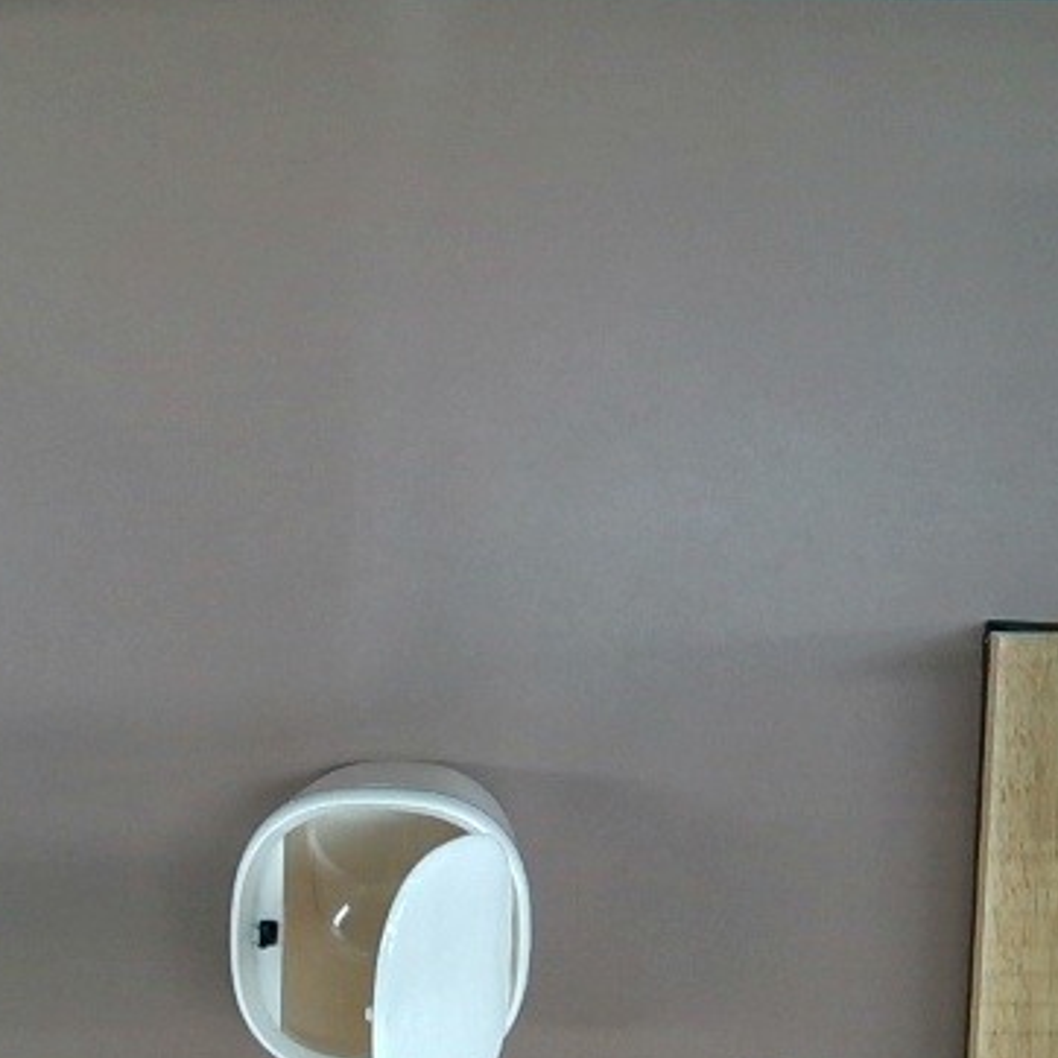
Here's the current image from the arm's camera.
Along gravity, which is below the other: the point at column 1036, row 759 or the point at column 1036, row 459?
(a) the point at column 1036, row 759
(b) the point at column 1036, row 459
b
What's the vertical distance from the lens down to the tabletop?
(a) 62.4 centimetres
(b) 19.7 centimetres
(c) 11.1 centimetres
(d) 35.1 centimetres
a
